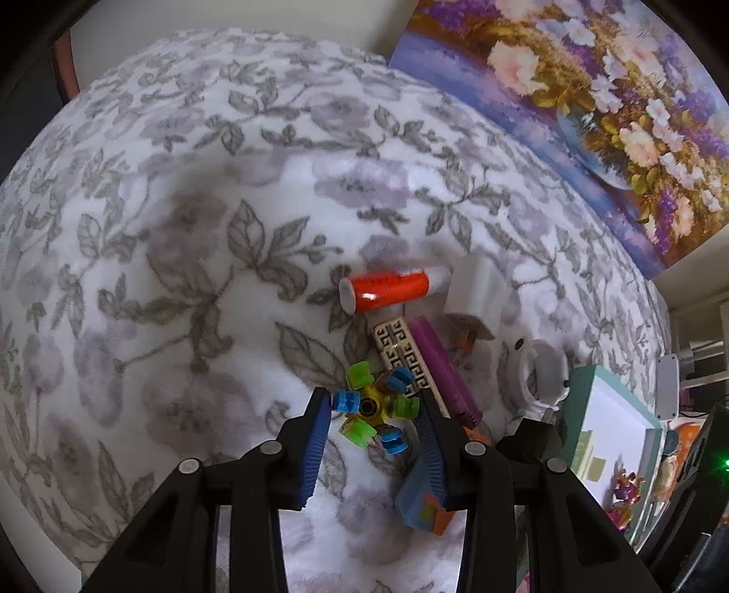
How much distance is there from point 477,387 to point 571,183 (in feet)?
1.164

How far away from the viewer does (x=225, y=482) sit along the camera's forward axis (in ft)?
0.206

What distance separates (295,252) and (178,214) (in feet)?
0.304

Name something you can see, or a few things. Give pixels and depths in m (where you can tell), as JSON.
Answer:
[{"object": "patterned cream bar", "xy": [401, 356], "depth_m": 0.152}, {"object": "white charger cube", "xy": [476, 297], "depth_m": 0.155}, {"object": "purple stick", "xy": [444, 370], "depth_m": 0.164}, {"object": "flower painting", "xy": [592, 91]}, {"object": "spinner toy", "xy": [372, 408], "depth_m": 0.115}, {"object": "orange cylinder", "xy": [387, 290], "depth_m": 0.154}]

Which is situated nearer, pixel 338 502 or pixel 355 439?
pixel 355 439

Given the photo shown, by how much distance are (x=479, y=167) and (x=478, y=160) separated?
12 mm

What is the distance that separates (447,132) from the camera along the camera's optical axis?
0.795ft

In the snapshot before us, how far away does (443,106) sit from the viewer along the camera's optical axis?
0.847 feet

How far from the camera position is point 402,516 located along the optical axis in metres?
0.130

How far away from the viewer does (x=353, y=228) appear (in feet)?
0.602

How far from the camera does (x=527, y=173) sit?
0.266 m

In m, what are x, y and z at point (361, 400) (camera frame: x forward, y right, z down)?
(0.116, -0.003, 0.034)

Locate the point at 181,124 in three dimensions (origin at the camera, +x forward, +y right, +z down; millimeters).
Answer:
(167, -174, -182)

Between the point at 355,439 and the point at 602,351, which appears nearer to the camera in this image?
the point at 355,439

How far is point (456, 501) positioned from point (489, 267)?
0.138m

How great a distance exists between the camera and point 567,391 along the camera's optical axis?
16.5 cm

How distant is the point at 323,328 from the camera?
0.162 meters

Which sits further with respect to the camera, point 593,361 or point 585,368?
point 593,361
